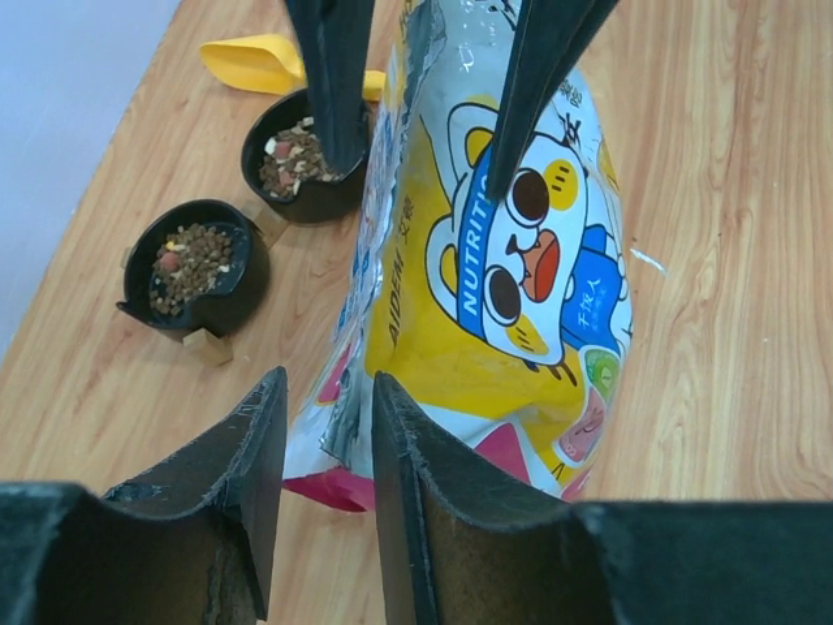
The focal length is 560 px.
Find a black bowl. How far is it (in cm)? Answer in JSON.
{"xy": [219, 311], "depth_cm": 46.4}
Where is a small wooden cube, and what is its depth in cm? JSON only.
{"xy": [211, 348], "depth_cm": 46.9}
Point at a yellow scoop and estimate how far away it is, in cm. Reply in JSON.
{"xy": [253, 64], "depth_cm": 58.3}
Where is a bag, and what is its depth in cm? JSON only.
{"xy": [487, 311], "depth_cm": 22.4}
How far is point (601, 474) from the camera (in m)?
0.364
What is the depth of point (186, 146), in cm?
62.9
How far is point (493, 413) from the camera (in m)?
0.191
